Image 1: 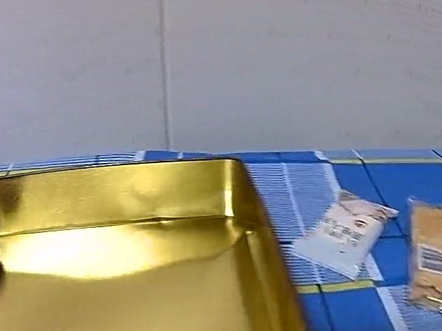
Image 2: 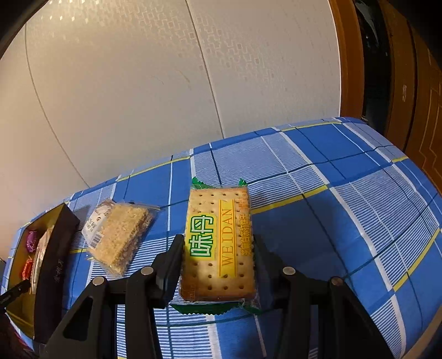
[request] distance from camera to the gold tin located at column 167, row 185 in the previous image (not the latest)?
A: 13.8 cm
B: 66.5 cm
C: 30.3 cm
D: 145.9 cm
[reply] C
